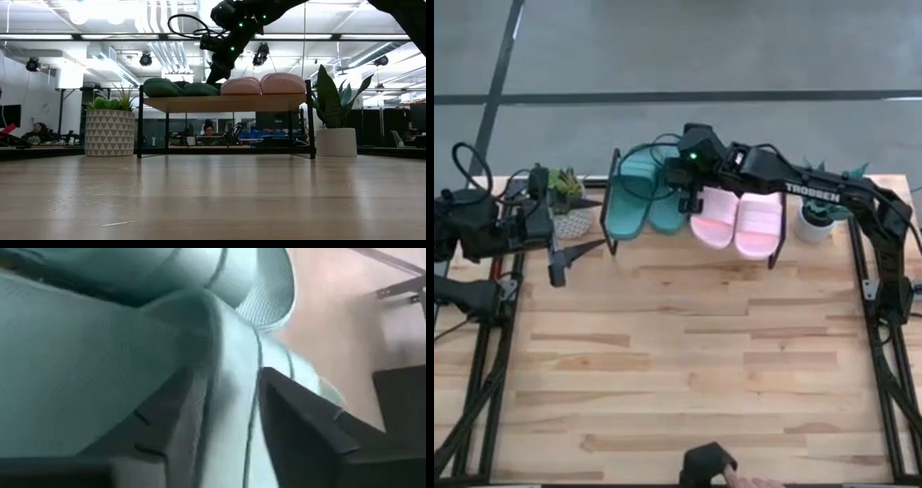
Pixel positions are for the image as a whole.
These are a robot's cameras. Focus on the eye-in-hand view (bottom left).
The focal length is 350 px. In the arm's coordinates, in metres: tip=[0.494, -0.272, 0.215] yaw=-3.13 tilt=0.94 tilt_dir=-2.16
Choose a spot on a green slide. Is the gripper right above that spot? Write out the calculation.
Green slide: pixel (225, 388)
Spot straight below the gripper: (234, 380)
Gap right in the picture ≈ -0.006 m
Gap up in the picture ≈ -0.003 m
Picture right, in the arm's axes = (cos(yaw), sin(yaw)) = (cos(-3.13), sin(-3.13)) = (-1.000, -0.012)
Picture up, in the arm's axes = (-sin(yaw), cos(yaw)) = (0.012, -1.000)
Move = gap right × picture right + gap up × picture up = -0.006 × (-1.000, -0.012) + (-0.003) × (0.012, -1.000) = (0.006, 0.003) m
Goal = tip + move = (0.494, -0.272) + (0.006, 0.003) = (0.500, -0.269) m
Distance to move = √(0.006² + 0.003²) = 0.007 m
Lined up (within 0.02 m)? 0.007 < 0.02, so yes
